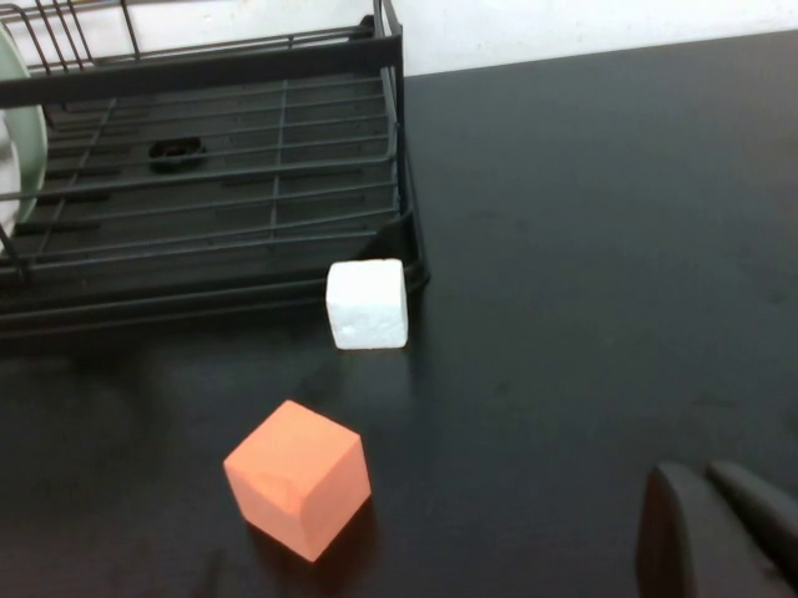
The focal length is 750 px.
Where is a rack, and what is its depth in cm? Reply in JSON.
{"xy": [203, 127], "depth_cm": 55.3}
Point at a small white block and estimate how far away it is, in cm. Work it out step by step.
Position in the image: (367, 298)
Opposite edges: (364, 260), (369, 347)
Apparent span = sqrt((369 - 364)**2 + (347 - 260)**2) = 87 px
Physical span ~ 4.4 cm
Distance = focal length * physical span / apparent span = 750 * 4.4 / 87 = 37.9 cm
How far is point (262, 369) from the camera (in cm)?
36.9
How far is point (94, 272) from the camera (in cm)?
42.1
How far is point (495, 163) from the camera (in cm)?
50.3
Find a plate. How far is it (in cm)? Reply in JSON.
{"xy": [26, 123], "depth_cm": 43.1}
